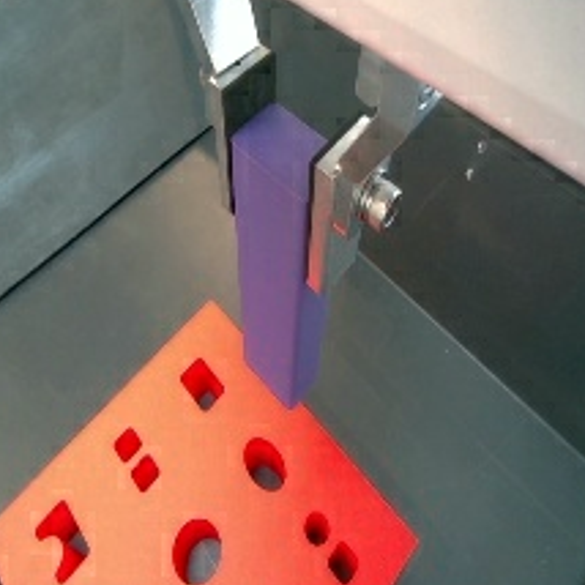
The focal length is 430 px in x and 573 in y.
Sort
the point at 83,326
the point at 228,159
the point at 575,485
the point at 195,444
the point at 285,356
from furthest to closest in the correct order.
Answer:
the point at 83,326 → the point at 575,485 → the point at 195,444 → the point at 285,356 → the point at 228,159

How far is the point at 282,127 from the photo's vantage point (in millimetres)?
134

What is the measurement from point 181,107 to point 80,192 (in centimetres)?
15.4

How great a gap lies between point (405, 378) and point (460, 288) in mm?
80

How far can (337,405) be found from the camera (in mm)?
400

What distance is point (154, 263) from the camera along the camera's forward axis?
473 mm

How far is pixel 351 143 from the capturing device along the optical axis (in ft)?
0.370

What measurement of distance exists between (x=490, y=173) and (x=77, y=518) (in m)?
0.371

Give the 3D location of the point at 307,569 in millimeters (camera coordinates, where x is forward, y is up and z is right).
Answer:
(291, -145, 10)

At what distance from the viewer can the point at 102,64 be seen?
501 millimetres

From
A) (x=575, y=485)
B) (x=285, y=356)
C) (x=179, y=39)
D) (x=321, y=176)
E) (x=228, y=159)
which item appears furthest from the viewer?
(x=179, y=39)

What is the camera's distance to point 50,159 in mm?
473

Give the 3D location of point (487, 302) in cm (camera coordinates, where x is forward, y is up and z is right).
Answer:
(39.1, -0.7, 17.3)

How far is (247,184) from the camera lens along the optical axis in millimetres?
137

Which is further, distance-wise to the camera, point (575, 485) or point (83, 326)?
point (83, 326)

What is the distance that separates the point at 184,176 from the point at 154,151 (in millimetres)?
46

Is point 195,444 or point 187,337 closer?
point 195,444

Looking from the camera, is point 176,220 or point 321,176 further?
point 176,220

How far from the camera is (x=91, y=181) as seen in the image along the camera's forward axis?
0.496 m

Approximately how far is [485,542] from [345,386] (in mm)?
148

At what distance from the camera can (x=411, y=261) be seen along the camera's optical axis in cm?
43.7

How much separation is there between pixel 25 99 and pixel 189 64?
201mm

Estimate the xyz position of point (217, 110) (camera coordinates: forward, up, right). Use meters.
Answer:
(0.130, 0.041, -0.023)
